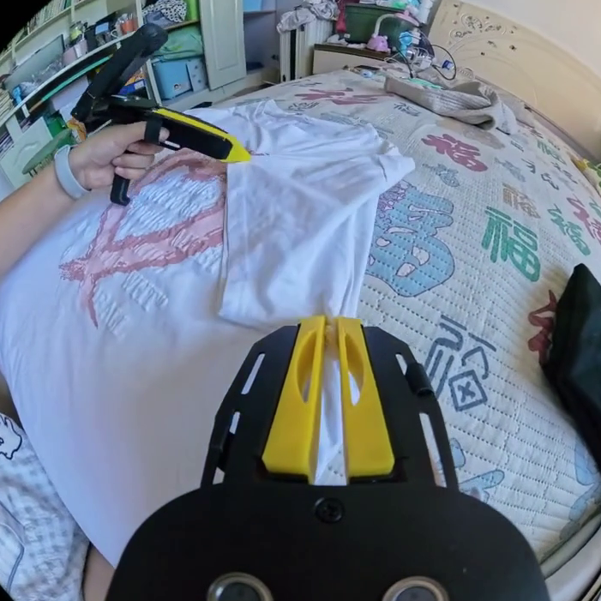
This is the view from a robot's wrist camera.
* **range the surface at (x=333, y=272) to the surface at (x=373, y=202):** 9.0 cm.
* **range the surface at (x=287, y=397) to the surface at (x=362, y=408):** 2.5 cm.
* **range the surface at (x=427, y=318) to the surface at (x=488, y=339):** 5.5 cm.
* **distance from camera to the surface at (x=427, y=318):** 15.9 cm.
